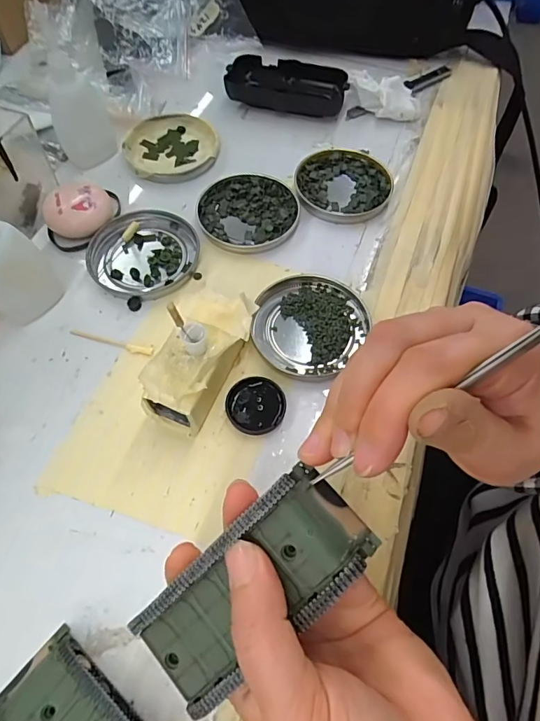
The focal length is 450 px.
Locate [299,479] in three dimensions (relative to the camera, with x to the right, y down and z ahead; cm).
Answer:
(1.2, 4.6, 17.5)

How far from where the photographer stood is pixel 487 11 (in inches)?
17.78

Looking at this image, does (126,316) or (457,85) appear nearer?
(126,316)

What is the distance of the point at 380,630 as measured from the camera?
0.593 ft

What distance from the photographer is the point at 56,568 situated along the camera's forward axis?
9.31 inches

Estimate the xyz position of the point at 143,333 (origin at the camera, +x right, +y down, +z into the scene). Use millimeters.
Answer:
(-86, -18, 304)

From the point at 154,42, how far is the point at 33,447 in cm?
40.6

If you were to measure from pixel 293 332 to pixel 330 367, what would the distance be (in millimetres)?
37

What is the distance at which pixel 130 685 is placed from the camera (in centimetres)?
21.3

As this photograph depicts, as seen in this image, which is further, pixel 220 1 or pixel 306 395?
pixel 220 1

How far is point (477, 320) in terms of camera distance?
0.169m

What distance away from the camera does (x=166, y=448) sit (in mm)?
266

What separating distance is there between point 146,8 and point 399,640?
1.869 ft

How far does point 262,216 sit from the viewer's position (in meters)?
0.351

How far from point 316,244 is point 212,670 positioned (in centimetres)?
27.2

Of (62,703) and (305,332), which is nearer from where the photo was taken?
(62,703)

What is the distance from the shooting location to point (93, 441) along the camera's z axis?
26.8 centimetres

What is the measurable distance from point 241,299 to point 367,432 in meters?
0.146

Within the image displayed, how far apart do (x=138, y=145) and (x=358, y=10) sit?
276mm

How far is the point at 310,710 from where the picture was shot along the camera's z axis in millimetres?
142

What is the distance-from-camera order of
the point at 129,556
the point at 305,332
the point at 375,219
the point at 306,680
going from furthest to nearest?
the point at 375,219 → the point at 305,332 → the point at 129,556 → the point at 306,680

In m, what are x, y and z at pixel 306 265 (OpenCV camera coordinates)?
(0.028, -0.071, 0.332)

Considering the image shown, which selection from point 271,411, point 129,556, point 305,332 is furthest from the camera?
point 305,332
